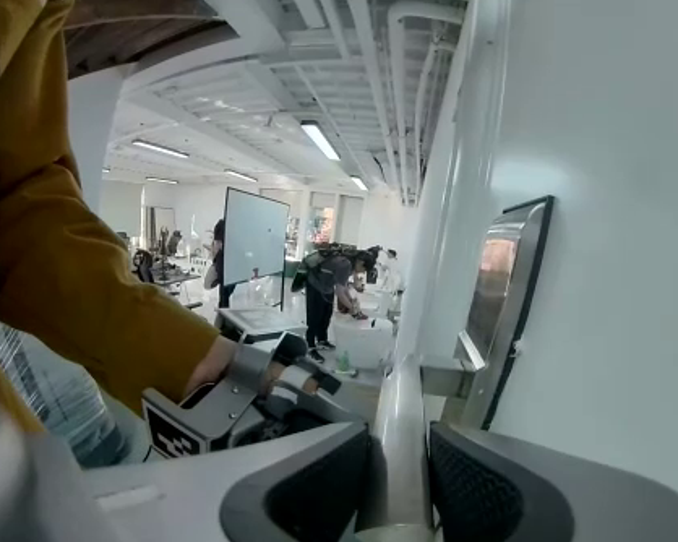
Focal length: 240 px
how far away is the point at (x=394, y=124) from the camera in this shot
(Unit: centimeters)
Close to 218.8 centimeters.
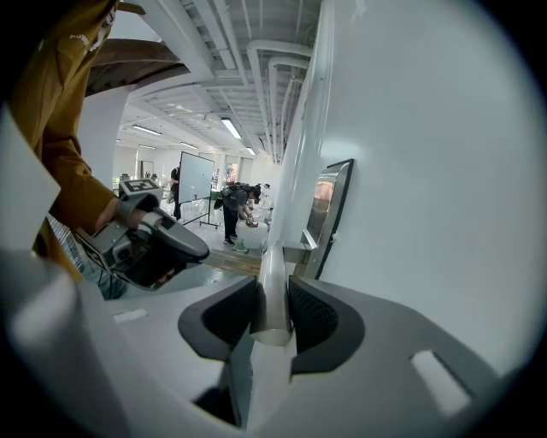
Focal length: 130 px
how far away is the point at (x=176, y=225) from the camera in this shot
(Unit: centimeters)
Close to 16.6 centimeters.
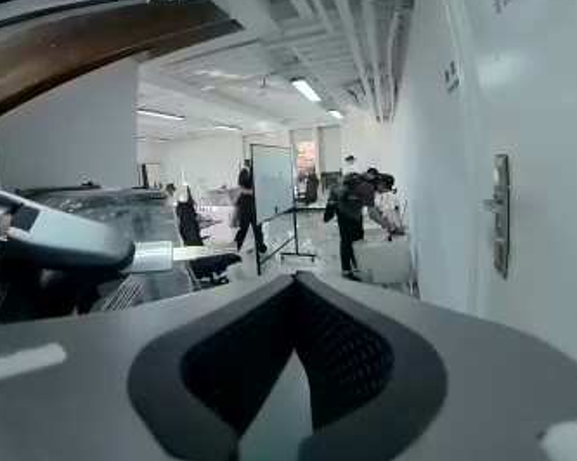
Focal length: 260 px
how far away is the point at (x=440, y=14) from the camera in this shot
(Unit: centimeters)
Close to 77.5 centimeters.
